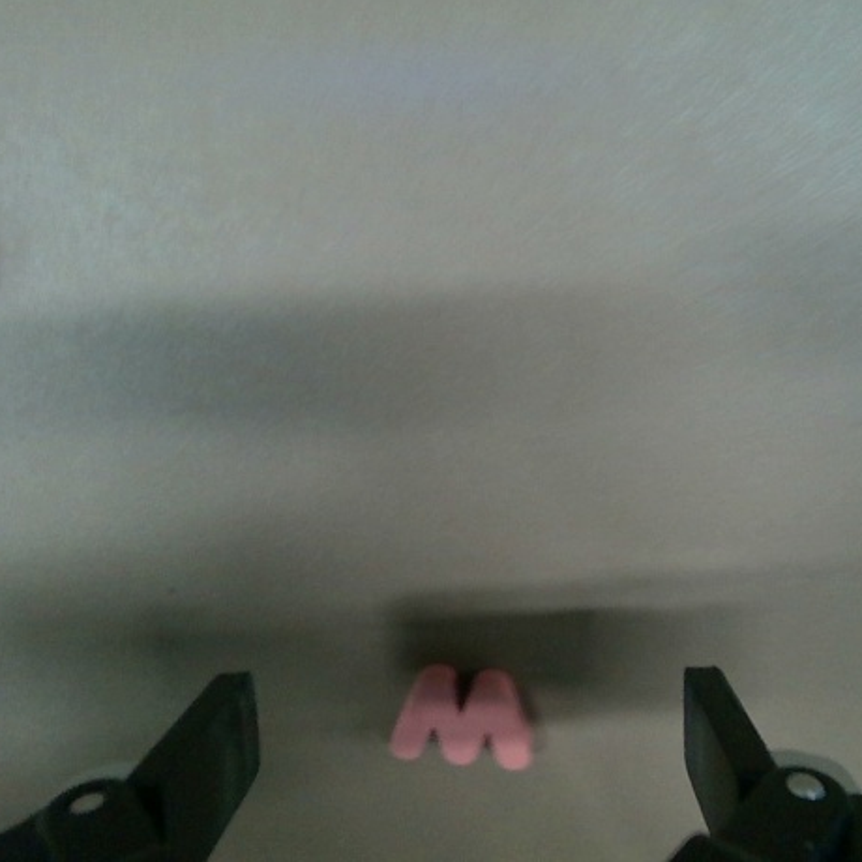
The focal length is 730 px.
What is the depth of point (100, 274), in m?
0.17
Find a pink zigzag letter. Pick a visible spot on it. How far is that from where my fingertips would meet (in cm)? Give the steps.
Where the fingertips would meet: pixel (471, 679), depth ≈ 16.4 cm
Pink zigzag letter: pixel (491, 716), depth ≈ 18.1 cm
Forward = object depth - fingertip depth = 18.1 - 16.4 = 1.7 cm
Right of the fingertips ≈ 0.4 cm
Down from the fingertips ≈ 1.6 cm
Distance = √(forward² + right² + down²) = √(1.7² + 0.4² + 1.6²) = 2.4 cm
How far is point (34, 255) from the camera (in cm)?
16.9
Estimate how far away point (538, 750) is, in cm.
19.2
